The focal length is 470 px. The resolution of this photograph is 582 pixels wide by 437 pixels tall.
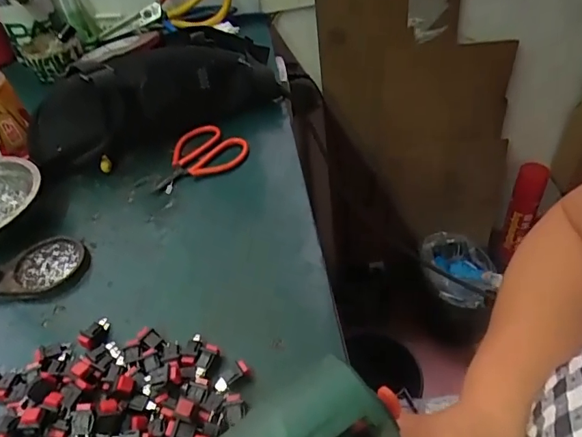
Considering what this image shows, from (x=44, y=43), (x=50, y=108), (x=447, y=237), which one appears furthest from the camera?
(x=447, y=237)

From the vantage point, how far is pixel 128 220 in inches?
18.70

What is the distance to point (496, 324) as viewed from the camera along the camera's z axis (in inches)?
11.64

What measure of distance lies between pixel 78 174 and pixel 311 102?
0.399m

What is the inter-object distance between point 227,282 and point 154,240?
0.310ft

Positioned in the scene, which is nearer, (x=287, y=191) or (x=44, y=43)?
(x=287, y=191)

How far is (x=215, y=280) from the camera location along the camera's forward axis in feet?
1.336

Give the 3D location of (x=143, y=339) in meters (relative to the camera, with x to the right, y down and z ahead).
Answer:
(-0.112, 0.092, 0.360)

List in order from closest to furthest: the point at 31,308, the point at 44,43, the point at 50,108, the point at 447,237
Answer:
the point at 31,308
the point at 50,108
the point at 44,43
the point at 447,237

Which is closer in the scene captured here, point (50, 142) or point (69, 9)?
point (50, 142)

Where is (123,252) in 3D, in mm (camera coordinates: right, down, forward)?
(-157, 32, 443)

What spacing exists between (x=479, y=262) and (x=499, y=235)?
0.116m

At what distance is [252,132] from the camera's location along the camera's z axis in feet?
1.796

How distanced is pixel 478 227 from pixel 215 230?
760 millimetres

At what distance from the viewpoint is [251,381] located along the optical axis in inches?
13.38

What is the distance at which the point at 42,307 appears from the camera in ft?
1.325

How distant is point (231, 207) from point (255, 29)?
33.6 centimetres

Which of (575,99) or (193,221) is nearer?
(193,221)

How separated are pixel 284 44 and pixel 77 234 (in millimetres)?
477

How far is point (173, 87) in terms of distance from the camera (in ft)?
1.781

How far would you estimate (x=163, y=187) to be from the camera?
1.629 ft

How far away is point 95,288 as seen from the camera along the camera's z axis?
1.359 feet

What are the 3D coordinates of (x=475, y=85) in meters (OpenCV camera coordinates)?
(0.372, -0.269, 0.951)
